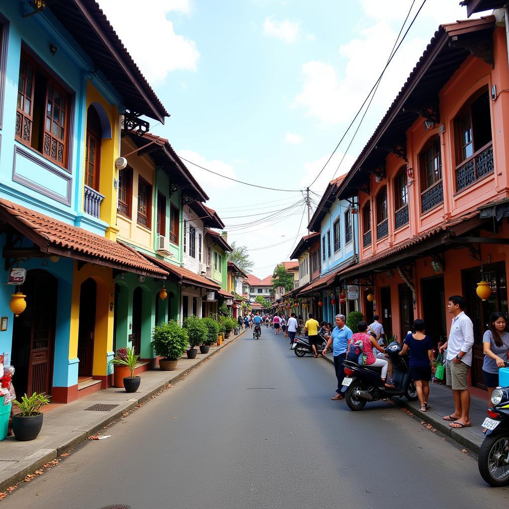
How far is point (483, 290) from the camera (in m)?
7.297
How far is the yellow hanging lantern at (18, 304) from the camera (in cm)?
642.6
